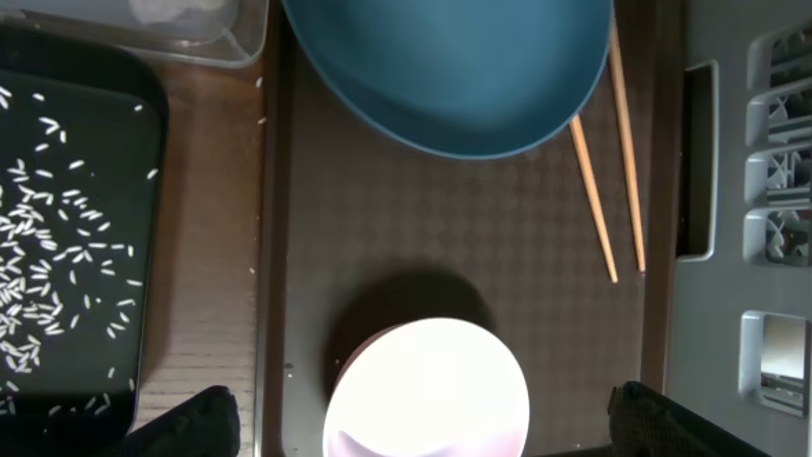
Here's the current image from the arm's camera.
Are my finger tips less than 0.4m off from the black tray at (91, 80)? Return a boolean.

true

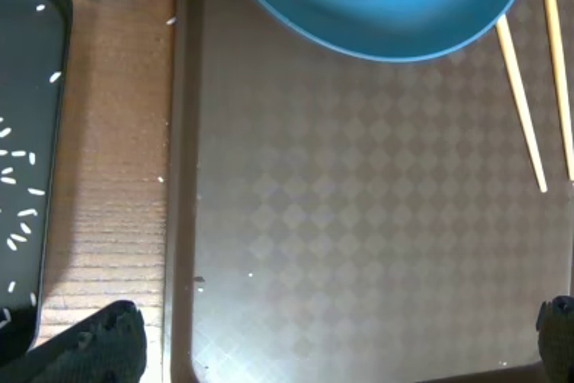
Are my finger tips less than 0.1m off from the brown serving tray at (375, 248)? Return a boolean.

false

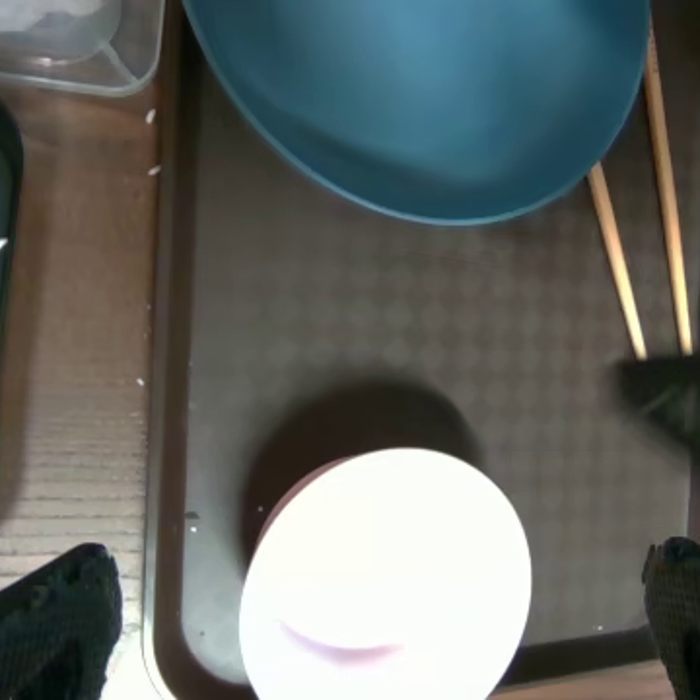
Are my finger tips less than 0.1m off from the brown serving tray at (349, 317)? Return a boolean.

false

